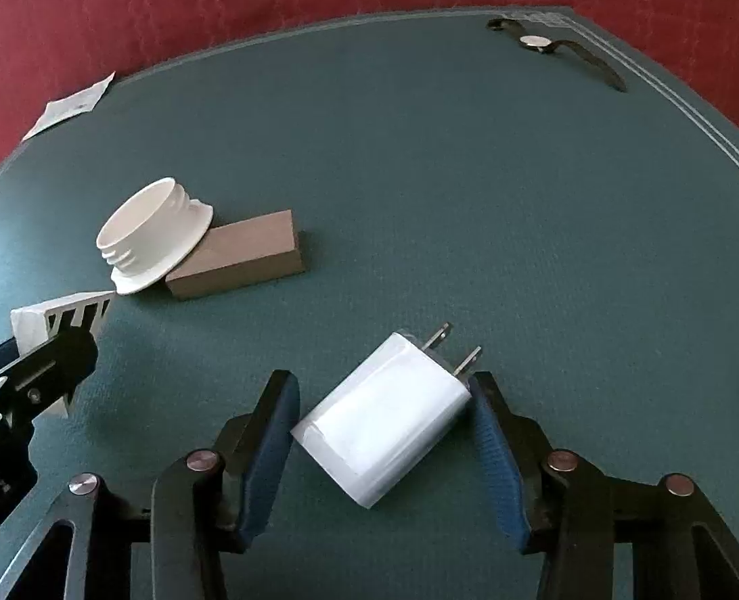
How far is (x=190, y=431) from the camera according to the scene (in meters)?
0.13

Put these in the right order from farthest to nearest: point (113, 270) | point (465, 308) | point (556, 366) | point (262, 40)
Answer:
point (262, 40)
point (113, 270)
point (465, 308)
point (556, 366)

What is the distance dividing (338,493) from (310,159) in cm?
18.0

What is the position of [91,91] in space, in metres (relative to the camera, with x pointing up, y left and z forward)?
(0.276, 0.385, 0.426)

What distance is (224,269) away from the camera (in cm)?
16.4

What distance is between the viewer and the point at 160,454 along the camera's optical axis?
5.05 inches

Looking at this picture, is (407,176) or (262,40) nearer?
(407,176)

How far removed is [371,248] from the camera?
0.18 meters

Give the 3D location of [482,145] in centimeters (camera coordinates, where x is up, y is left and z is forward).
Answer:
(8.6, -6.3, 21.6)

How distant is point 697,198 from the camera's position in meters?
0.17

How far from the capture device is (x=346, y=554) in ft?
0.34

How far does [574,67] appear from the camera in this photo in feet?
0.91

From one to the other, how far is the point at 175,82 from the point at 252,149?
0.23 m

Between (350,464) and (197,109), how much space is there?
32.3cm

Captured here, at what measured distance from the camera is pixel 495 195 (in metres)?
0.19

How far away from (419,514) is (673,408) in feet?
0.30

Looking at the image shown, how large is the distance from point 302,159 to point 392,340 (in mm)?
152

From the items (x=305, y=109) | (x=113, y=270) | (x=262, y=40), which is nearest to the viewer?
(x=113, y=270)

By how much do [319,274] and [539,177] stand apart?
121 millimetres

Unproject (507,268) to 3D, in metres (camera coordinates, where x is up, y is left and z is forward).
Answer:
(0.012, -0.055, 0.161)

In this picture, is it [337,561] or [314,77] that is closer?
[337,561]

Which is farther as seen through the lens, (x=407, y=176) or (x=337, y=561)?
(x=407, y=176)

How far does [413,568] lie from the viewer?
99 mm
